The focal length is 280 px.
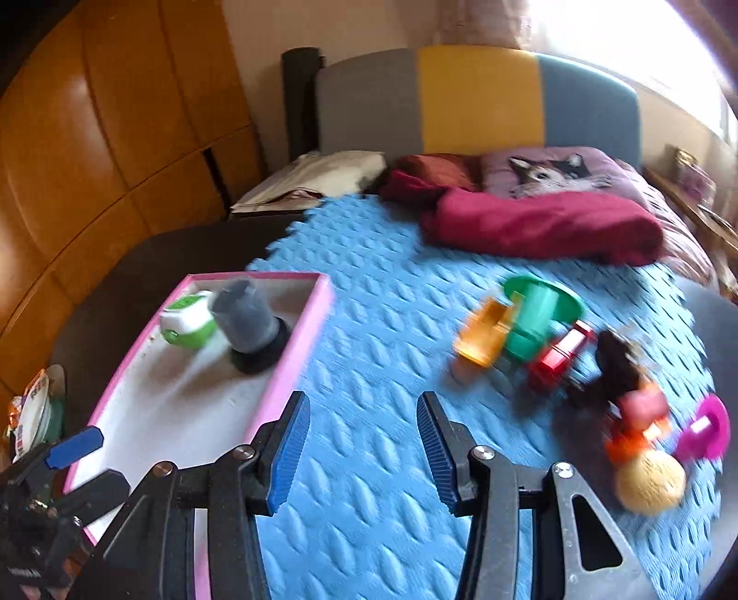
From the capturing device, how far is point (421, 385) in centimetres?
18.7

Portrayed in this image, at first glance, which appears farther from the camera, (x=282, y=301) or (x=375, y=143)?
(x=375, y=143)

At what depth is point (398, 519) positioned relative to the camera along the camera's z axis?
0.426 feet

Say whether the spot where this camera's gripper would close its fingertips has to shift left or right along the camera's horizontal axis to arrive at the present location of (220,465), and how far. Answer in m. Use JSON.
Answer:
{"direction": "left", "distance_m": 0.042}

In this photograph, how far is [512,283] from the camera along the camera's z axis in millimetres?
200

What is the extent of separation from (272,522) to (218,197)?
1.257 meters

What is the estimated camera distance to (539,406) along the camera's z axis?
0.516ft

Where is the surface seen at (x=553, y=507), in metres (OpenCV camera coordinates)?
(0.050, 0.048, 0.049)

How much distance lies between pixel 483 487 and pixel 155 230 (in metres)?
1.135

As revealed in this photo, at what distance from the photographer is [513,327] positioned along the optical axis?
0.171 metres

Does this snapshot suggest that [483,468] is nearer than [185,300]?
Yes

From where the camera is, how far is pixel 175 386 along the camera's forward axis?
215 millimetres

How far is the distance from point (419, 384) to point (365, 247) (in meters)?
0.181

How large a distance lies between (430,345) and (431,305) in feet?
0.138

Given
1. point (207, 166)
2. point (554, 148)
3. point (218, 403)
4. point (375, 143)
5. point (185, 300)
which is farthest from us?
point (207, 166)

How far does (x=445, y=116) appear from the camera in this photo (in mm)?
650

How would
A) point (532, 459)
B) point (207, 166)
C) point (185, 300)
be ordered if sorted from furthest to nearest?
point (207, 166), point (185, 300), point (532, 459)

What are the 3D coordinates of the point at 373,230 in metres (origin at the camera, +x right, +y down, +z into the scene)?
(0.014, -0.113, 0.335)

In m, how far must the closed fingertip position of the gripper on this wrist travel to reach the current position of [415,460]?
0.060

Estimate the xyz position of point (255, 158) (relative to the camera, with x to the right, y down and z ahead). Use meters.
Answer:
(-0.528, -0.811, 1.159)

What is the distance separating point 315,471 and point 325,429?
2.9 centimetres

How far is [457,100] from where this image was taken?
0.605 m

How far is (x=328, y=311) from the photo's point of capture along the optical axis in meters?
0.250

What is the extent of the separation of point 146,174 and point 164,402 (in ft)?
3.155

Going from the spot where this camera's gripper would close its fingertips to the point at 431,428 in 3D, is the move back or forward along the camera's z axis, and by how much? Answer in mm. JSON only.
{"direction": "back", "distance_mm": 38}

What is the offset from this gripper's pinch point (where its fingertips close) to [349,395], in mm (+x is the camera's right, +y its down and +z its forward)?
(-10, 14, 62)
